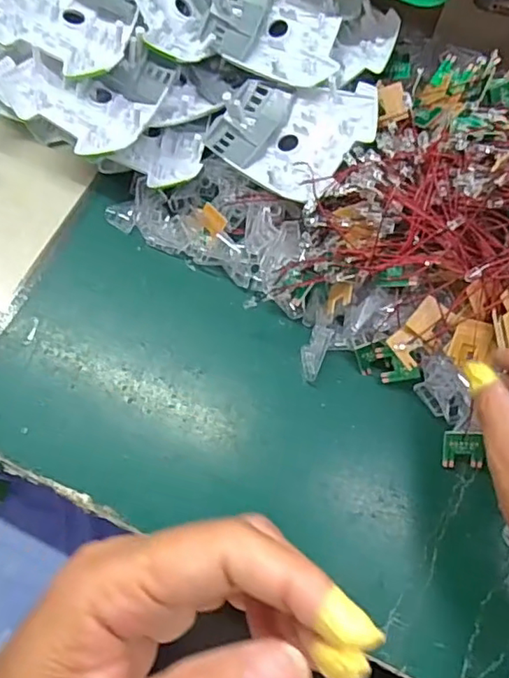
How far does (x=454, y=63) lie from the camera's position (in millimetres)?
416

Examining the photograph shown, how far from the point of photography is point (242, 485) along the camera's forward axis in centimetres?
37.2

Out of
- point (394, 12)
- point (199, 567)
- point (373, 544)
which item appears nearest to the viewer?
point (199, 567)

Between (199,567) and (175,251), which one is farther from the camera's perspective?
(175,251)

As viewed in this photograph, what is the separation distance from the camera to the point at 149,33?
0.41 metres

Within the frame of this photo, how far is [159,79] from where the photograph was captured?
0.42 m

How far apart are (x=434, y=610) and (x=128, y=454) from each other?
218mm

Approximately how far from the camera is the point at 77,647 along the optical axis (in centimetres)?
14.8

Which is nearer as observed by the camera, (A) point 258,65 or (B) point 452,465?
(B) point 452,465

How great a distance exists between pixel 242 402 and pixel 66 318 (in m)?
0.14

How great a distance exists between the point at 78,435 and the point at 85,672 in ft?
0.80

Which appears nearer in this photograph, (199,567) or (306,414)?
(199,567)

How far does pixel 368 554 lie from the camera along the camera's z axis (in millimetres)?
358

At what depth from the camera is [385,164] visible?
35.7 cm

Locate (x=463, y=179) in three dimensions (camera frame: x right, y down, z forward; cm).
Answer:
(12.7, -9.7, 34.2)

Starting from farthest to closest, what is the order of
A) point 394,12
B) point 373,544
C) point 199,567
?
point 394,12
point 373,544
point 199,567

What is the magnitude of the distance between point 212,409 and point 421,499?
151 mm

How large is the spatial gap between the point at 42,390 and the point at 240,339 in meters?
0.14

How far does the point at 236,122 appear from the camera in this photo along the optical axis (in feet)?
1.37

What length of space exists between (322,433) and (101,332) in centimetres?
17.4

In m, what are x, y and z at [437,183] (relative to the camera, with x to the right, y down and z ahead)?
(0.108, -0.092, 0.335)

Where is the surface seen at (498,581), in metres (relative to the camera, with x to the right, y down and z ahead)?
(0.153, 0.153, 0.353)

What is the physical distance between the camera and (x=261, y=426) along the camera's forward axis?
384mm
